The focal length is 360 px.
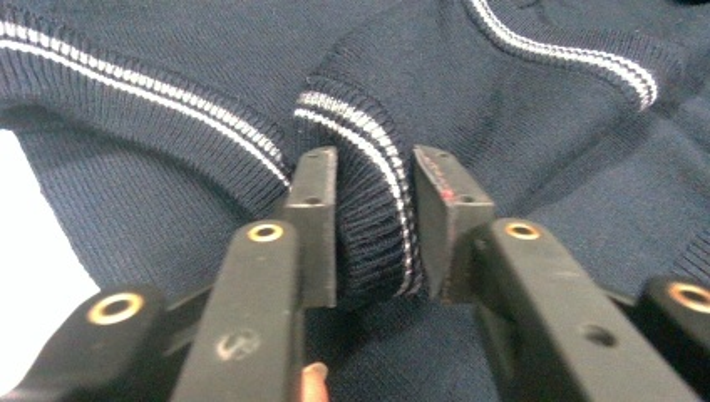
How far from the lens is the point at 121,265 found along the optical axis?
112mm

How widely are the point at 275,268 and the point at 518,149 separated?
0.118 m

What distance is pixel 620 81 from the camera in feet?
0.501

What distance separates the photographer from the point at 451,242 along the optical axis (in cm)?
8.2

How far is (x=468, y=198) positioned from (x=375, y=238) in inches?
1.17

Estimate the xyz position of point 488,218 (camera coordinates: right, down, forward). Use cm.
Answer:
(3.0, 0.4, 8.1)

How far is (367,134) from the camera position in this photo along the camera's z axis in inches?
4.19

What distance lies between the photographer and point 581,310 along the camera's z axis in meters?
0.056

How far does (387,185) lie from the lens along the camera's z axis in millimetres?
104

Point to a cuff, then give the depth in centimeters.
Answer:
(369,208), 10.3 centimeters

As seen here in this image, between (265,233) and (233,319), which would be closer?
(233,319)

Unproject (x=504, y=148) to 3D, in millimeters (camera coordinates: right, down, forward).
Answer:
(61, -22, 148)

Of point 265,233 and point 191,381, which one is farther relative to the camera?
point 265,233

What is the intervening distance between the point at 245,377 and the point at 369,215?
0.061 meters

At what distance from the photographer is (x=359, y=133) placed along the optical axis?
0.106 metres

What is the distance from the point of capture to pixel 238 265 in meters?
0.066

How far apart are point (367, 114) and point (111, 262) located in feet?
0.299
